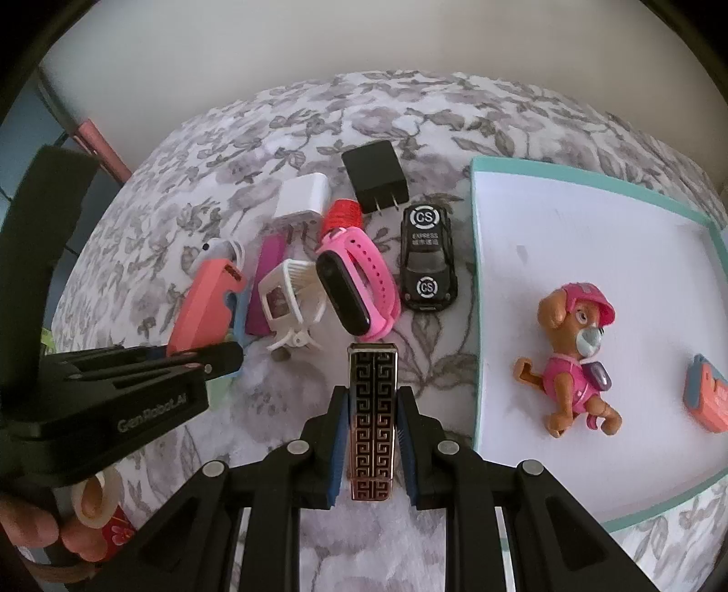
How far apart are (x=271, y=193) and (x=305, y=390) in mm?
190

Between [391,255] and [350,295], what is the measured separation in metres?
0.063

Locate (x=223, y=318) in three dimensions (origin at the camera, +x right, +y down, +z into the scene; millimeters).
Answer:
(-87, -2, 152)

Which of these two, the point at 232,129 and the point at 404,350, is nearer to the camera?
the point at 404,350

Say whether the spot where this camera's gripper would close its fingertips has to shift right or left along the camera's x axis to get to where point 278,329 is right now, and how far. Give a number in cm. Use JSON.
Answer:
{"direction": "left", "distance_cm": 5.4}

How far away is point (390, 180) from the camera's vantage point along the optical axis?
174mm

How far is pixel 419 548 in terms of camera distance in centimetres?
11.1

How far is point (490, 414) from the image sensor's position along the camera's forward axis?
13.0cm

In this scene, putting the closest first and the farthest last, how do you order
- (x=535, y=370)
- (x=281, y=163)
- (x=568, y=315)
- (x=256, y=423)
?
(x=568, y=315) < (x=535, y=370) < (x=256, y=423) < (x=281, y=163)

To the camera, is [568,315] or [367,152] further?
[367,152]

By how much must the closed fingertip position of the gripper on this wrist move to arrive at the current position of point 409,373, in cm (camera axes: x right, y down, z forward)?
(2.1, -0.8, 2.1)

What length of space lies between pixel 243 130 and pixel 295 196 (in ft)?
0.944

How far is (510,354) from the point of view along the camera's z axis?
0.453 ft

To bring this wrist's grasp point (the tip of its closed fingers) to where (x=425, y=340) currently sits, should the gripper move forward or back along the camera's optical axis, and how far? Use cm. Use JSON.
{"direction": "forward", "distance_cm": 2.5}

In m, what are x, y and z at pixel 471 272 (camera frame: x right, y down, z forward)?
(0.063, -0.030, 0.163)

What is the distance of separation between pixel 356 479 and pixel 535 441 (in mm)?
93

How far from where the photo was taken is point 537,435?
0.119 m

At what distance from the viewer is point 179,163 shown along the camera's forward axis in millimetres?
360

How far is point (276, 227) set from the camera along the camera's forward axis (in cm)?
19.6

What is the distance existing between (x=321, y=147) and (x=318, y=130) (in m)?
0.045

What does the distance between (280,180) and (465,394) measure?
0.248 m

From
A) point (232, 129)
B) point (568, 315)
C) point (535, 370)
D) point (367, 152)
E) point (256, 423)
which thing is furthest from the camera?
point (232, 129)

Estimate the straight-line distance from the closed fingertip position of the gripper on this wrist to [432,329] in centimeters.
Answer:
5.4

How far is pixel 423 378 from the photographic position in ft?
0.482

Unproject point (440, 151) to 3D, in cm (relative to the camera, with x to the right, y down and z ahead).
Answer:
(6.2, -14.9, 20.8)

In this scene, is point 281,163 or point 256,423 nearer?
point 256,423

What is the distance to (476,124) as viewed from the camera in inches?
8.21
